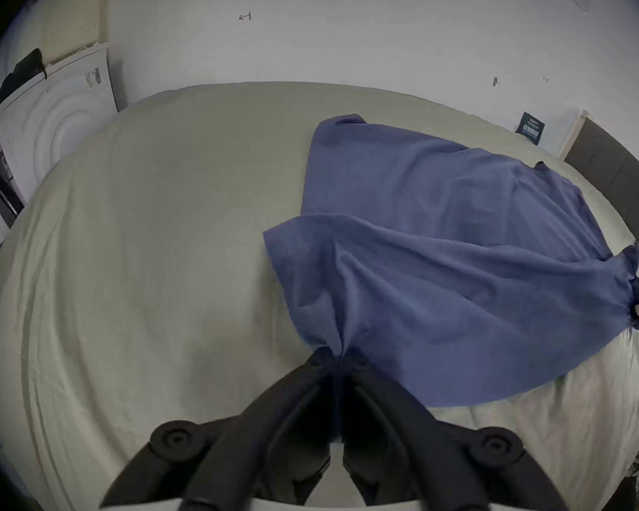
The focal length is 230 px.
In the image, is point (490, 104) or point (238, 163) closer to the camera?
point (238, 163)

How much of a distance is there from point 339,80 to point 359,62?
0.103 m

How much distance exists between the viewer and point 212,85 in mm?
639

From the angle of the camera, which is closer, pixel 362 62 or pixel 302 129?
pixel 302 129

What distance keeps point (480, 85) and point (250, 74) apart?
2.940ft

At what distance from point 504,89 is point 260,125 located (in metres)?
1.004

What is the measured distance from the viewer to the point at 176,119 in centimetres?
36.2

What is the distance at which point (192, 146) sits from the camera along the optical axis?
269 mm

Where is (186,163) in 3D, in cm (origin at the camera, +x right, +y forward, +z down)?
(-17.2, 24.2, -11.6)

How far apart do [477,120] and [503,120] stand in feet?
0.978

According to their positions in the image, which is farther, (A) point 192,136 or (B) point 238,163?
(A) point 192,136

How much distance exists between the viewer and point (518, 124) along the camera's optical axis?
637 millimetres

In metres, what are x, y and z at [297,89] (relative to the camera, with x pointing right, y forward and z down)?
(-0.073, 0.531, -0.473)

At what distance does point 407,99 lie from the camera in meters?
0.573

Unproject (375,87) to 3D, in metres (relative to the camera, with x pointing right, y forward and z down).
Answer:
(0.192, 0.660, -0.619)

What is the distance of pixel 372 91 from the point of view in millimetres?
605

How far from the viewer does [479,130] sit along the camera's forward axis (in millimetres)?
461

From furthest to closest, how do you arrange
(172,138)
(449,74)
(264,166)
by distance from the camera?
1. (449,74)
2. (172,138)
3. (264,166)

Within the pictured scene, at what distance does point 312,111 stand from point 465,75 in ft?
2.378

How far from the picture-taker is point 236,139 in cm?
28.1

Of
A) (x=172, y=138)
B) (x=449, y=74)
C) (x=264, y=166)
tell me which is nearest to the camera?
(x=264, y=166)

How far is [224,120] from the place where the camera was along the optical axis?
337 millimetres

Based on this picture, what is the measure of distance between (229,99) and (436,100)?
739mm
